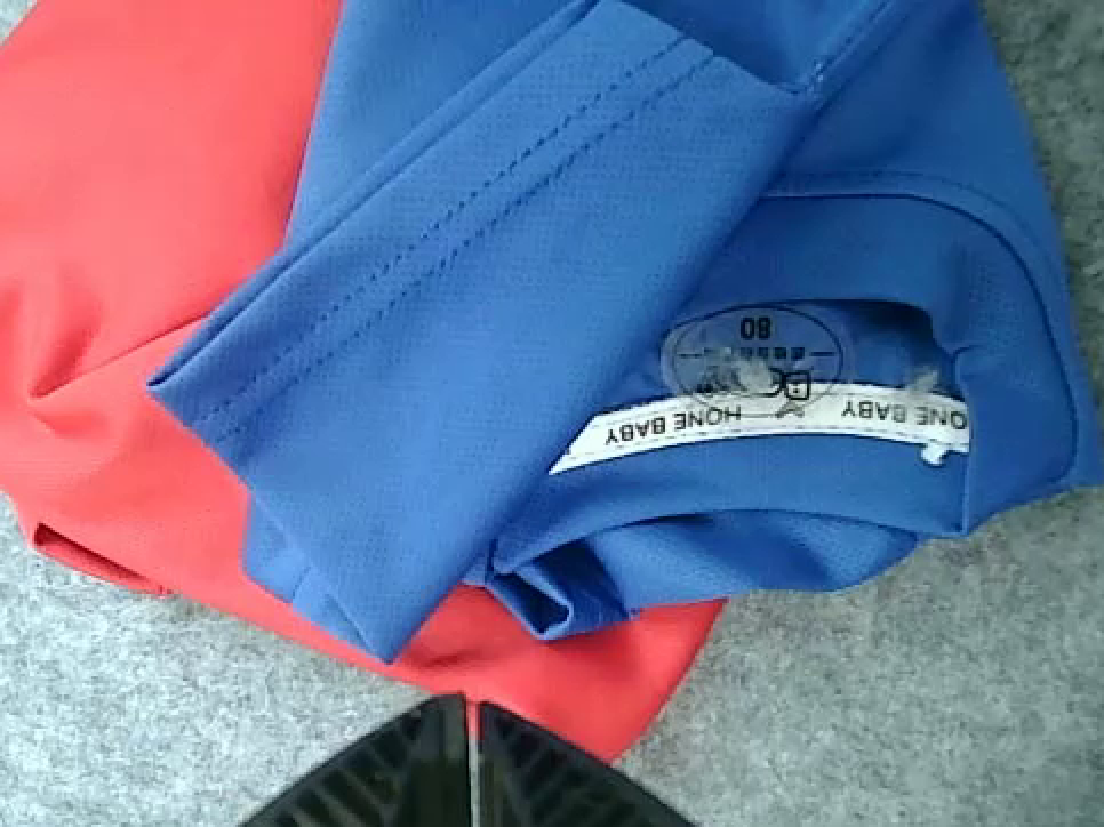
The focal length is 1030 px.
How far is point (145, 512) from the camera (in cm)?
21.1
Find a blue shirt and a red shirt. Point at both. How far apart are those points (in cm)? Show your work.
Blue shirt: at (554, 275), depth: about 18.2 cm
Red shirt: at (53, 275), depth: about 20.8 cm
Offset across the image: about 10.0 cm
Depth offset = 20.8 - 18.2 = 2.6 cm
Total distance = sqrt(offset across the image^2 + depth offset^2) = sqrt(10.0^2 + 2.6^2) = 10.3 cm
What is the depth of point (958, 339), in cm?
19.5
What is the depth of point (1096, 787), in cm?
22.2
